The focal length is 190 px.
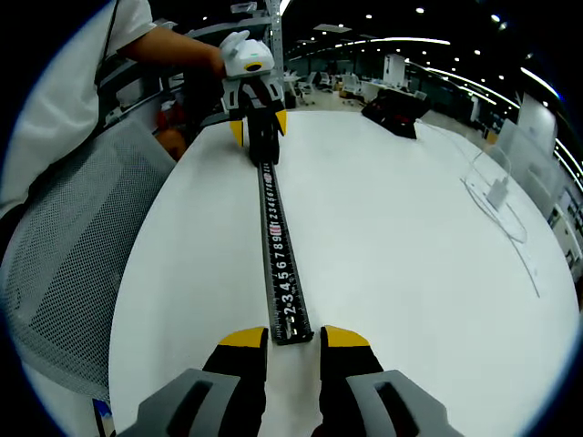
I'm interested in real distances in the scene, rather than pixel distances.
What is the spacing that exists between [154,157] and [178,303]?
1.045ft

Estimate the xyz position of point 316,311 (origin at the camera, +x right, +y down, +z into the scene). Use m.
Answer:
(0.017, 0.062, 0.141)

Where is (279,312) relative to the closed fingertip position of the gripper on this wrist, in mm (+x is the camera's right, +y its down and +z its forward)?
(-14, -6, 1)

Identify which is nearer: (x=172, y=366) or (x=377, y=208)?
(x=172, y=366)

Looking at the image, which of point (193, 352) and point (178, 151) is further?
point (178, 151)

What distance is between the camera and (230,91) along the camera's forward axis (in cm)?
25.5

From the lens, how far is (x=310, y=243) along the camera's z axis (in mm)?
186

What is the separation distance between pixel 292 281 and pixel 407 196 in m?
0.206

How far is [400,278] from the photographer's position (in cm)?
15.6

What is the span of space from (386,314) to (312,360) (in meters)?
0.070

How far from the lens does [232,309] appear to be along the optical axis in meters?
0.142

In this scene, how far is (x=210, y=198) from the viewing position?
24.1 centimetres

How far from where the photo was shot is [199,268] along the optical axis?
0.552 feet

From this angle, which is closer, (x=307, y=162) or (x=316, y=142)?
(x=307, y=162)

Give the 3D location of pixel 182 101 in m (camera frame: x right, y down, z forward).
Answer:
(-0.687, -0.811, 0.834)

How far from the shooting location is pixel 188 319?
5.27 inches

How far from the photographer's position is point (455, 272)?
153 mm

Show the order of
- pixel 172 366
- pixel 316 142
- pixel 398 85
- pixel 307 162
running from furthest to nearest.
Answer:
pixel 398 85, pixel 316 142, pixel 307 162, pixel 172 366

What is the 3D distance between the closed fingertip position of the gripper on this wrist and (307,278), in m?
0.043

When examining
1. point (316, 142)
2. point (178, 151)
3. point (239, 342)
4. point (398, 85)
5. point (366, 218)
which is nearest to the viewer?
point (239, 342)

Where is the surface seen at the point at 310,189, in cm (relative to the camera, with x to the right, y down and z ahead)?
(2.1, -5.5, 24.4)

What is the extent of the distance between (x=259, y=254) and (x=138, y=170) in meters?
0.299

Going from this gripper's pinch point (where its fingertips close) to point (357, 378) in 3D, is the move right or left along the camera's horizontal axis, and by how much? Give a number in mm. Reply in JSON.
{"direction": "right", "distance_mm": 19}

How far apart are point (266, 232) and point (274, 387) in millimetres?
134

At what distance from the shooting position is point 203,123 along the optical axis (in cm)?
82.5

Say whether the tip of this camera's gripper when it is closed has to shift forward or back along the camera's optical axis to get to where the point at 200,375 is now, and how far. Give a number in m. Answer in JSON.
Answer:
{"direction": "back", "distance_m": 0.077}

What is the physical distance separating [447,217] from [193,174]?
1.341 ft
